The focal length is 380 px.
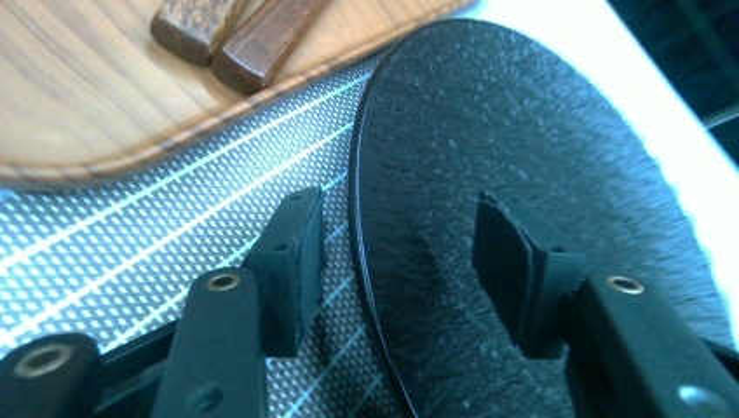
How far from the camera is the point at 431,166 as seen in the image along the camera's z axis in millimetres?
123

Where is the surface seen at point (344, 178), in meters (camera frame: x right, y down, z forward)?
(-0.008, -0.010, 0.123)

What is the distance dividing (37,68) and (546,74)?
0.194 meters

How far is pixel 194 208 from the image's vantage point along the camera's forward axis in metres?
0.096

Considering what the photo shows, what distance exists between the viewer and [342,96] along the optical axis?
136mm

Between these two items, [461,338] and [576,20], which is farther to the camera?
[576,20]

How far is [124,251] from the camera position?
0.085m

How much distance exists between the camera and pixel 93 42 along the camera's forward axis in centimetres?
9.5

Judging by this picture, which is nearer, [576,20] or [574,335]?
[574,335]

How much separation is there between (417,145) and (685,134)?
0.331 metres

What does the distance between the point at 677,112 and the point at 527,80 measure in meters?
0.255

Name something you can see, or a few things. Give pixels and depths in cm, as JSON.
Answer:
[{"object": "tray", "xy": [88, 96], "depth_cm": 9.0}, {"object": "placemat", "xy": [175, 235], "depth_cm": 9.1}]

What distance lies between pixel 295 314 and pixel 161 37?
0.276 ft

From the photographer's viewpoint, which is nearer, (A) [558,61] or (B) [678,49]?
(A) [558,61]

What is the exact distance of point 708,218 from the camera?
0.280 m

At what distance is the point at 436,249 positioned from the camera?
11.3cm

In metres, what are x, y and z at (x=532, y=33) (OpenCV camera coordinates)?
(0.104, -0.112, 0.238)

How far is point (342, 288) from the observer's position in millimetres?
109
